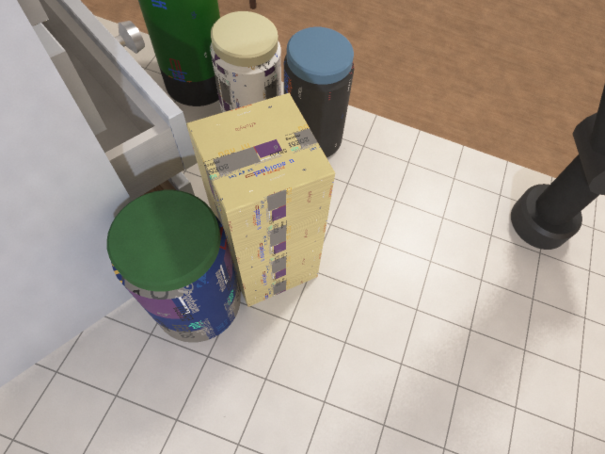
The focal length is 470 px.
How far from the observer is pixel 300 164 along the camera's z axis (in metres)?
0.309

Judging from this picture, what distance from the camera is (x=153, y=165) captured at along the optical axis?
382 mm

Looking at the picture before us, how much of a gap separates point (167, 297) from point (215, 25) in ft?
0.911

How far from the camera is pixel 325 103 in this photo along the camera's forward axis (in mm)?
453

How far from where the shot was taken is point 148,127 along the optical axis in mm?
387

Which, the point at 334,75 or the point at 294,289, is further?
the point at 294,289

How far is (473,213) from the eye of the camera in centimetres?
51.9

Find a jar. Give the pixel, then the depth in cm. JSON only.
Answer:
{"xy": [246, 59], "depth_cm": 45.0}

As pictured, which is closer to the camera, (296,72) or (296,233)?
(296,233)

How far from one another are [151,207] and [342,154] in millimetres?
269

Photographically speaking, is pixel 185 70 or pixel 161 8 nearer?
pixel 161 8

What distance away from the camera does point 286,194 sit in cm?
30.4

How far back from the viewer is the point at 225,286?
14.79 inches

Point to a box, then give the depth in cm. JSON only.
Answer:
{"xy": [266, 192], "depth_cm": 29.8}

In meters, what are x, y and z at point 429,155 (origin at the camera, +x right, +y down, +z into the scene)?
(0.154, -0.086, 0.553)

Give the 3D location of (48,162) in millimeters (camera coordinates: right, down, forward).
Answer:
(-143, -37, 280)

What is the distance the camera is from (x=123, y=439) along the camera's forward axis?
409 mm

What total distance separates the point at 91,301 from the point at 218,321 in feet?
0.360

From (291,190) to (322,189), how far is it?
1.07 inches
